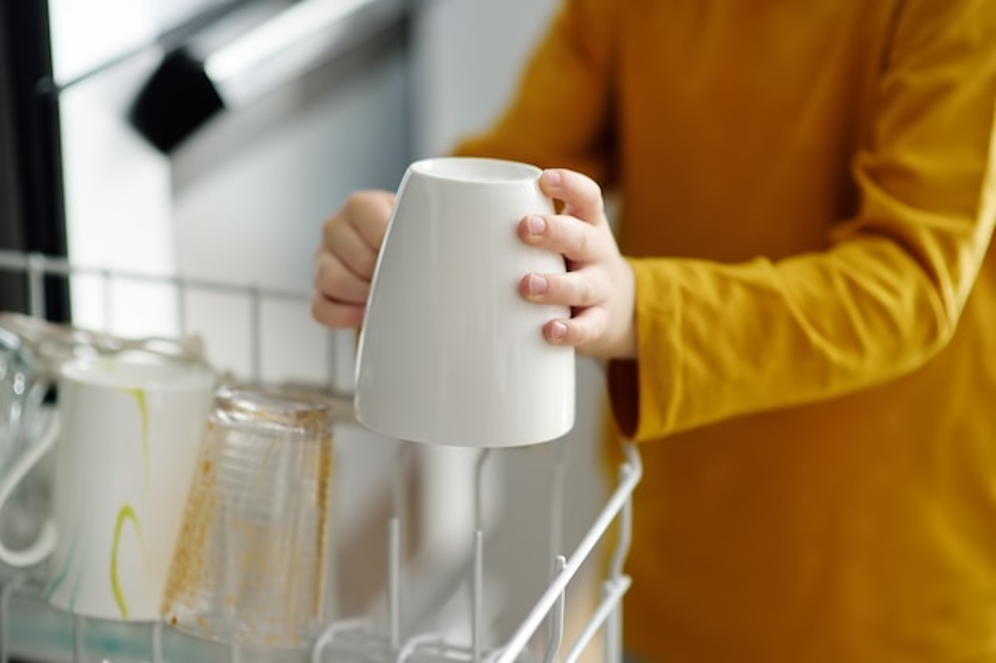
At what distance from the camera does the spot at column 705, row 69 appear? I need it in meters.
Roughly 0.947 m
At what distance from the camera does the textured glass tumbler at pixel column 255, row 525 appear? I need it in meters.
Roughly 0.755 m
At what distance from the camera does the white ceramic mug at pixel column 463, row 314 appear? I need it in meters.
Roughly 0.694 m
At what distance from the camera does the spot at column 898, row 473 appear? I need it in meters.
Roughly 0.924 m
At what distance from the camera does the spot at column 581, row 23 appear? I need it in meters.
Roughly 1.008 m
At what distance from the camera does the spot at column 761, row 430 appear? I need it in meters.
Roughly 0.946 m
